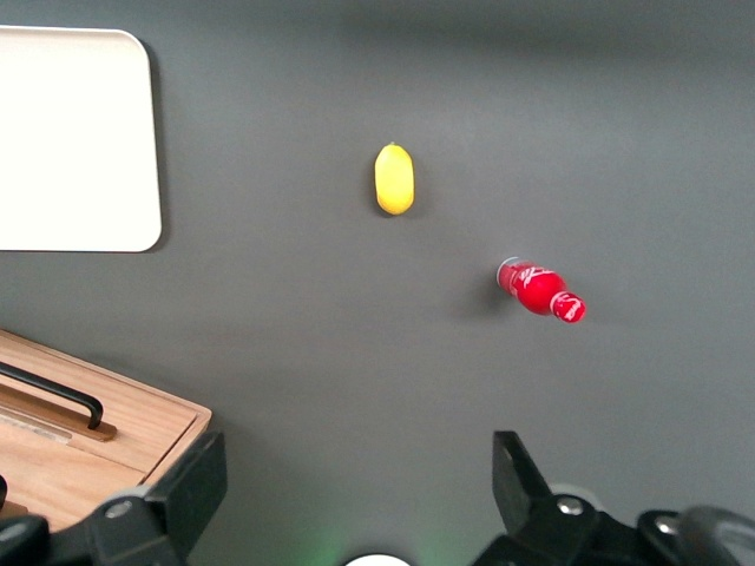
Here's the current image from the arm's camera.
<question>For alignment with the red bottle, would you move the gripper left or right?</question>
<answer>right</answer>
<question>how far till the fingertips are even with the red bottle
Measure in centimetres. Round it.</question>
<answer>33</answer>
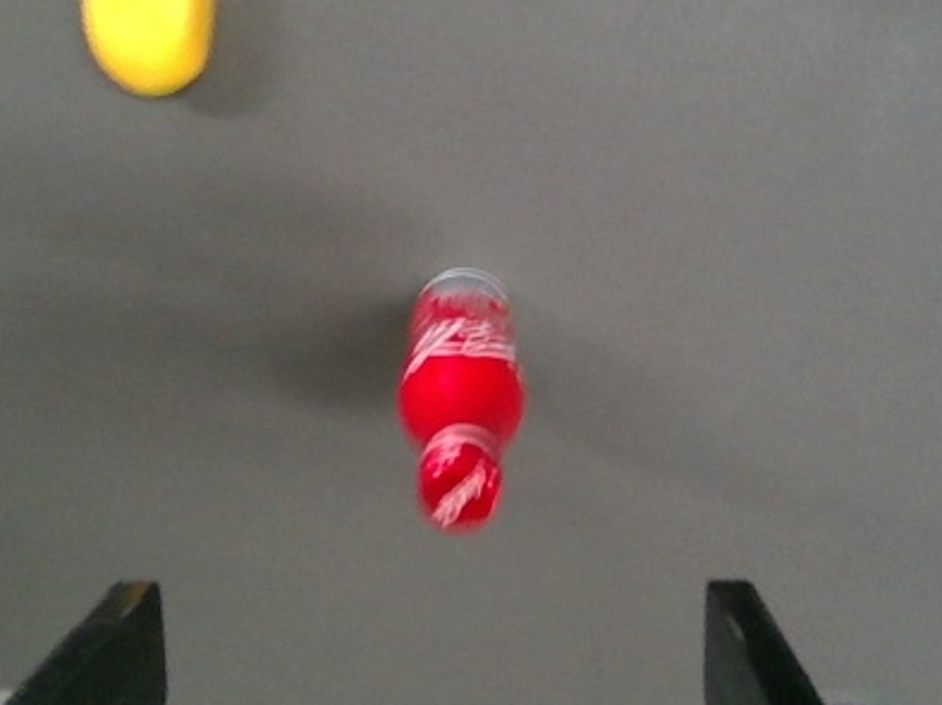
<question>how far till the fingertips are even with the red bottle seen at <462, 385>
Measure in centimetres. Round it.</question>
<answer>18</answer>
